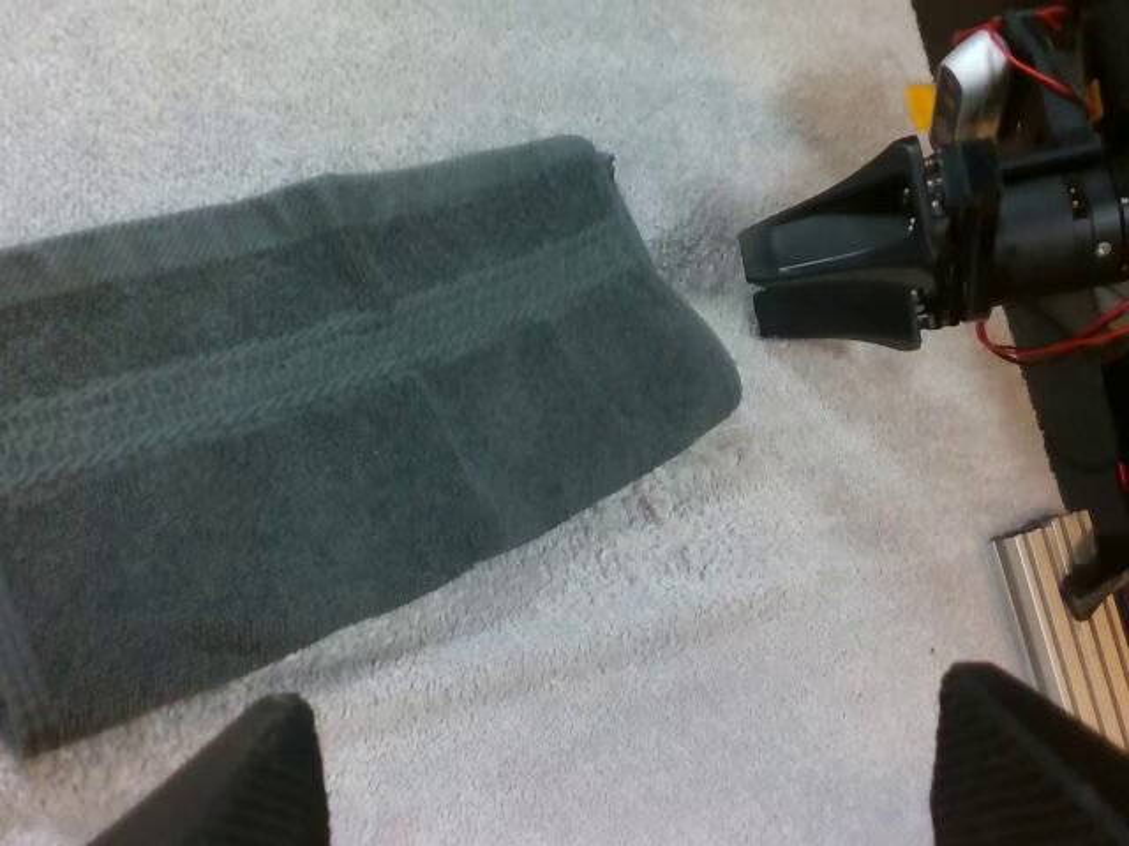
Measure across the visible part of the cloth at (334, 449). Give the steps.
Real size ≈ 13.6 cm
Edges: (241, 204), (394, 606)
Size in pixels = √((394 − 241)² + (606 − 204)²) = 430 px
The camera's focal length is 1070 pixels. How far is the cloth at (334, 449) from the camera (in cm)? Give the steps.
Depth = focal length × real size ÷ size in pixels = 1070 × 13.6 ÷ 430 = 33.8 cm
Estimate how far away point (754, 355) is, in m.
0.482
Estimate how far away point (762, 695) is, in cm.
44.3
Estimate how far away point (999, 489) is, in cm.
58.9
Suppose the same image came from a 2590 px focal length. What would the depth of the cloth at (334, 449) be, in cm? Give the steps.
Depth = focal length × real size ÷ size in pixels = 2590 × 13.6 ÷ 430 = 81.9 cm
